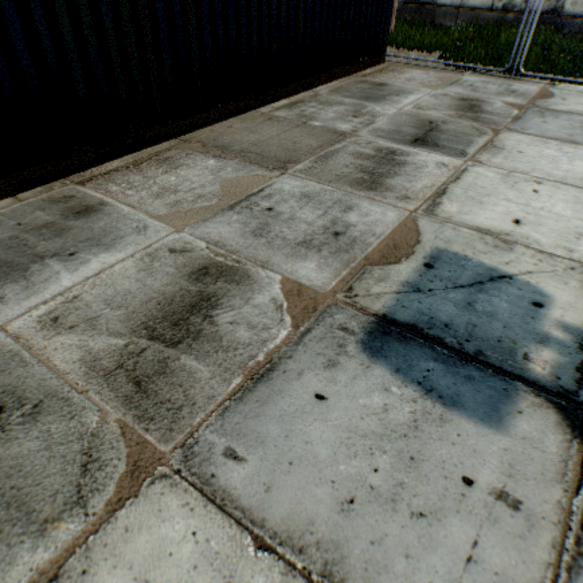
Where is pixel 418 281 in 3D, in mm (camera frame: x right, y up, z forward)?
(1197, 95, 4116)

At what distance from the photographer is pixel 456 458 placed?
2.68 metres

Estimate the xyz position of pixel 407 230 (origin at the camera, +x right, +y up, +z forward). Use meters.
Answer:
(1.30, 0.69, 4.87)

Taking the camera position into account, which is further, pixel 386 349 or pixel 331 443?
pixel 386 349

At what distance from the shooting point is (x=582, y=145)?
23.8ft

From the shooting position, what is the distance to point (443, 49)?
13.5 meters

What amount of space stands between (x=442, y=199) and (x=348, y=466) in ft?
13.1

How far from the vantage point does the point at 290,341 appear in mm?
3419

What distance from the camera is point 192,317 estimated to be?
3.60 meters

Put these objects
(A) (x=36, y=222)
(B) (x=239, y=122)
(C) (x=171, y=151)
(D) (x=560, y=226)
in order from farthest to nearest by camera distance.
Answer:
(B) (x=239, y=122) > (C) (x=171, y=151) > (D) (x=560, y=226) > (A) (x=36, y=222)

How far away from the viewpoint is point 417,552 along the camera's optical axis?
2.24 metres

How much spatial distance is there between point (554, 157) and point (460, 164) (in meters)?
1.60

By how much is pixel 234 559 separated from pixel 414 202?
4.48 metres

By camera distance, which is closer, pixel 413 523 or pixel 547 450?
pixel 413 523

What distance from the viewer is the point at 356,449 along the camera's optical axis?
2.70 metres

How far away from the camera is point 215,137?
7075 mm

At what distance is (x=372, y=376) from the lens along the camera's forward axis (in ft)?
10.4

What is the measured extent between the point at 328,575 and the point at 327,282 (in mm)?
2432

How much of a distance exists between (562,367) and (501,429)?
874mm

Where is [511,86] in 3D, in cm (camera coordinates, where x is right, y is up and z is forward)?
(519, 485, 1038)

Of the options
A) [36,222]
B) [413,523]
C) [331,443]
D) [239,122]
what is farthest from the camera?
[239,122]

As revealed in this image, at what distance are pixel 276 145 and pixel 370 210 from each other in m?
2.43
